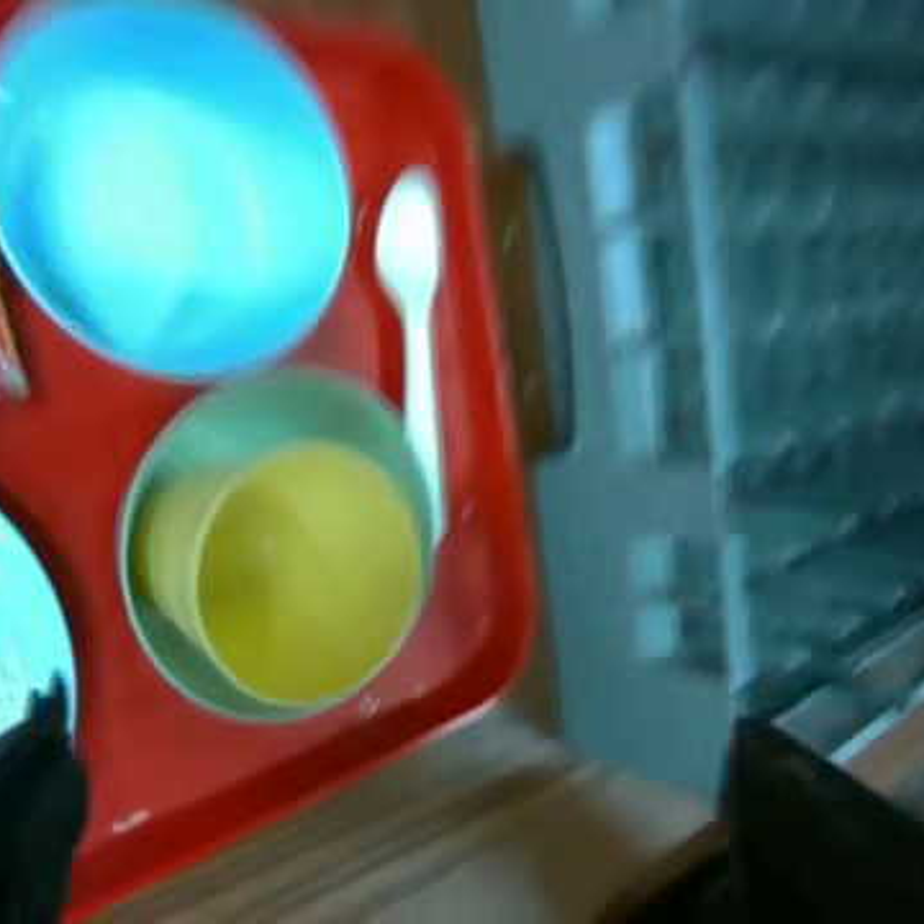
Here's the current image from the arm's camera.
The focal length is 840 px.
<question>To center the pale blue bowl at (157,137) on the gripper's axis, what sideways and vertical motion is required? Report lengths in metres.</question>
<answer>0.087 metres left, then 0.047 metres up</answer>
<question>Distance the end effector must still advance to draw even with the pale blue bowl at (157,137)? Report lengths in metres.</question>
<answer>0.247 metres</answer>
